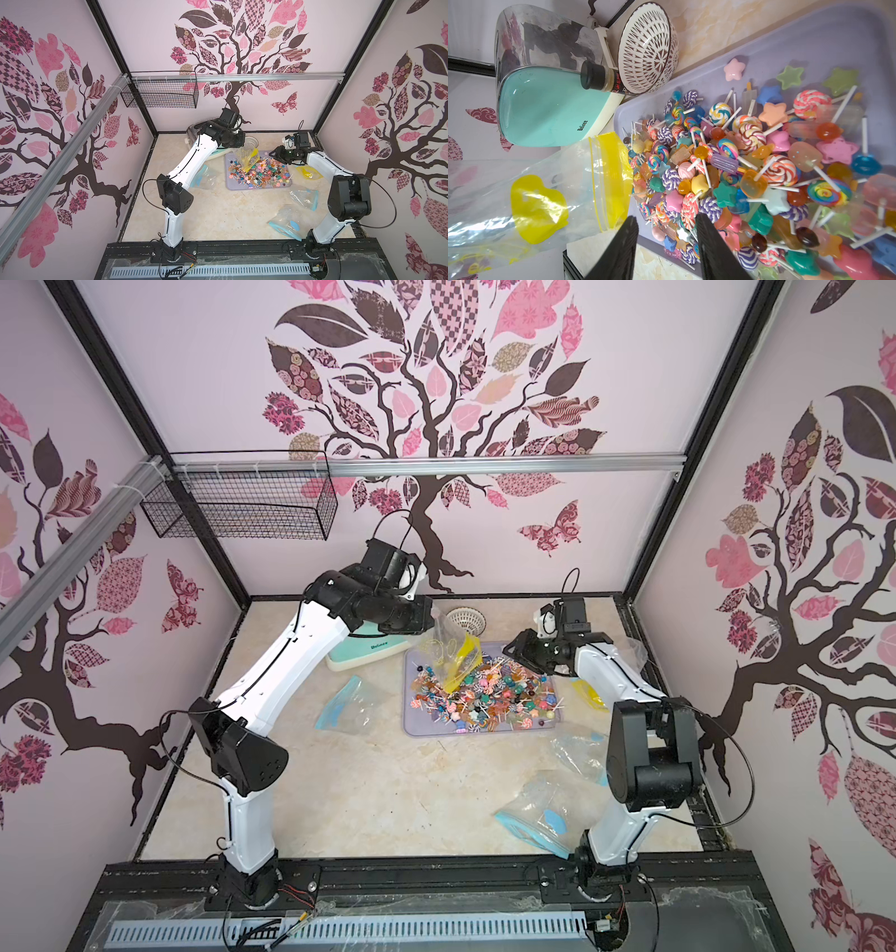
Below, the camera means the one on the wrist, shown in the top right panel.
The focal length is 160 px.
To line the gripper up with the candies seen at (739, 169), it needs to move 7.4 cm to the right.
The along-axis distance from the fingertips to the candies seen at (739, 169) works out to 7.0 cm.
